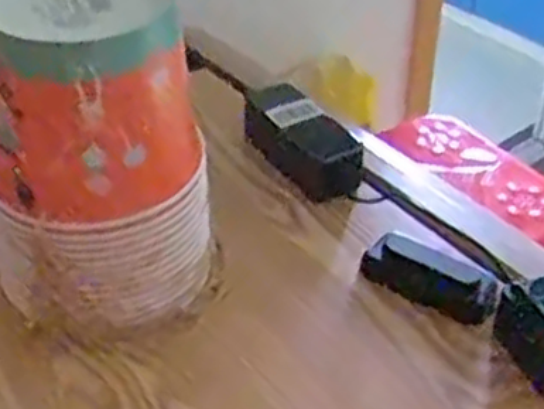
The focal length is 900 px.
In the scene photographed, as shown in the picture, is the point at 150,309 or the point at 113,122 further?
the point at 150,309

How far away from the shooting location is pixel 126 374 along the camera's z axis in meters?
0.654

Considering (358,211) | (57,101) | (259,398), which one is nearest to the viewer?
(57,101)

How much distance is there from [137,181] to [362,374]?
213 mm

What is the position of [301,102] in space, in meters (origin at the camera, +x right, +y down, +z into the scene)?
(0.028, -0.096, 0.851)

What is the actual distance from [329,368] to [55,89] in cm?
27.6

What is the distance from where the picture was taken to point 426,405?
64.2 centimetres

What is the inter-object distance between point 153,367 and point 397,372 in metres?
0.176

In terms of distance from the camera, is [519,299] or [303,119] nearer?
[519,299]

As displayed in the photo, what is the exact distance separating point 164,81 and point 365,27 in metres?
1.019

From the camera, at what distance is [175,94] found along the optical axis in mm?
634

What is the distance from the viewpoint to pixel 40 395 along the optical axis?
637 millimetres

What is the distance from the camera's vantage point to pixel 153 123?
611 millimetres

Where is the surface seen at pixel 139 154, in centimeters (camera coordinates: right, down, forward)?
(-8.9, -3.3, 60.9)

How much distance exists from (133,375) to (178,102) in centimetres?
19.6

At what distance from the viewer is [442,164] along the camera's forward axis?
1.184m

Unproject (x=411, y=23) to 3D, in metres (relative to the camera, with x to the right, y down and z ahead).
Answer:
(0.240, -0.309, 1.523)

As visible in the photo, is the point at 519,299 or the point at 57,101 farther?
the point at 519,299

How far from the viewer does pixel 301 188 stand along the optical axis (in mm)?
822

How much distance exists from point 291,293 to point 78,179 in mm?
209

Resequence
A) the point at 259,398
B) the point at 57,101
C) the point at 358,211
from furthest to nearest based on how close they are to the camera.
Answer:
the point at 358,211 > the point at 259,398 > the point at 57,101

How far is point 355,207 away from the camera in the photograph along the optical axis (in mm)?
795

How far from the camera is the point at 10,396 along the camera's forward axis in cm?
63.6
